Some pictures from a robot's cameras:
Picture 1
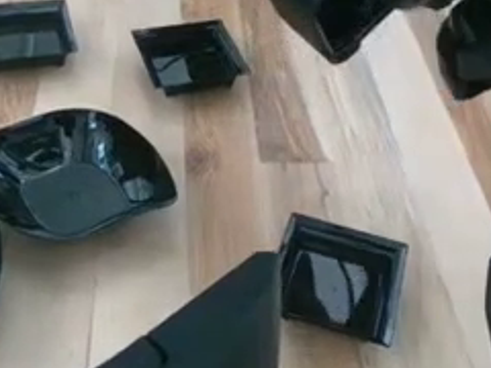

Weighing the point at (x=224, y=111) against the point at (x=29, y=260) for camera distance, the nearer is the point at (x=29, y=260).
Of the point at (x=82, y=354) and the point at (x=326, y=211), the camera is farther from the point at (x=326, y=211).
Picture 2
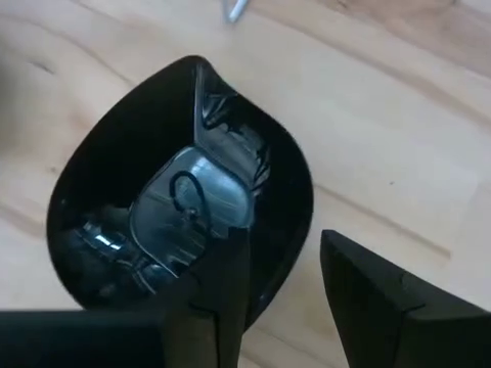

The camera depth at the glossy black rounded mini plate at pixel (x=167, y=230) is 0.124 metres.
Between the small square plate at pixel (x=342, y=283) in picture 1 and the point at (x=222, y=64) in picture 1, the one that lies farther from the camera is the point at (x=222, y=64) in picture 1.
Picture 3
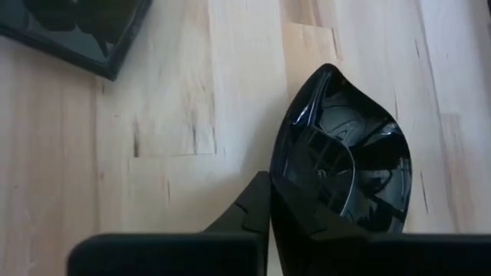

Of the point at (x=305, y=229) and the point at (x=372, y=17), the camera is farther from the point at (x=372, y=17).
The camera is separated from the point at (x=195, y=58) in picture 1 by 0.443 metres.
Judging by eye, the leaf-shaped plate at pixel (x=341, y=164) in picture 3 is 0.130 metres from the camera.
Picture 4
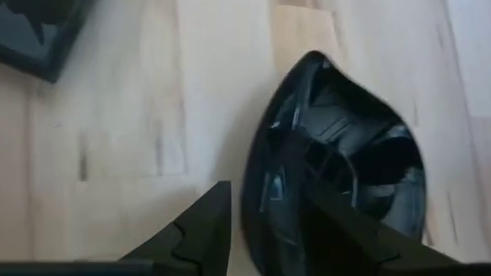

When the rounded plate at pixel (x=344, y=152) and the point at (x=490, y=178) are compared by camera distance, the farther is the point at (x=490, y=178).
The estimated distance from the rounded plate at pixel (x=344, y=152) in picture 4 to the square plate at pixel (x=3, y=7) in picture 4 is 0.133 metres.
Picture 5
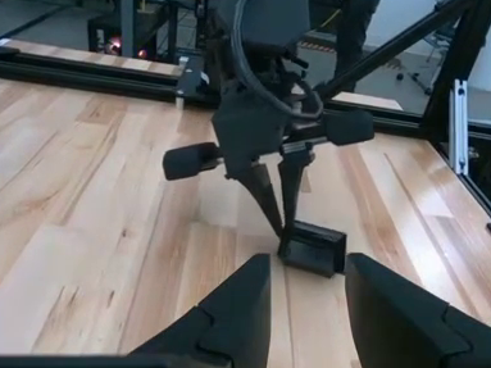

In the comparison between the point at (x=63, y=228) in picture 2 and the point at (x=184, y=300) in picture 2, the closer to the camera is the point at (x=184, y=300) in picture 2.
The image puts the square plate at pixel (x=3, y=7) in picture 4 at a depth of 0.105 metres.
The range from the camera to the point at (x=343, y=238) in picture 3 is 0.043 metres.
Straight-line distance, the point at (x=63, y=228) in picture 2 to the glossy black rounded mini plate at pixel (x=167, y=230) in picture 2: 0.037 metres.
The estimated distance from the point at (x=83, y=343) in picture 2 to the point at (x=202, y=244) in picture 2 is 0.087 metres.
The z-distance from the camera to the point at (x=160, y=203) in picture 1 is 0.338 metres.
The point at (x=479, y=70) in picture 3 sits 0.213 metres from the camera.
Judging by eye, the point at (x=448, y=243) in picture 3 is 0.036 metres from the camera.
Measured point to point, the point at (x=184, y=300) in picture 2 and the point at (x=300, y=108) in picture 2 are 0.108 metres apart.
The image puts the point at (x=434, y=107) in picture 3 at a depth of 0.187 metres.
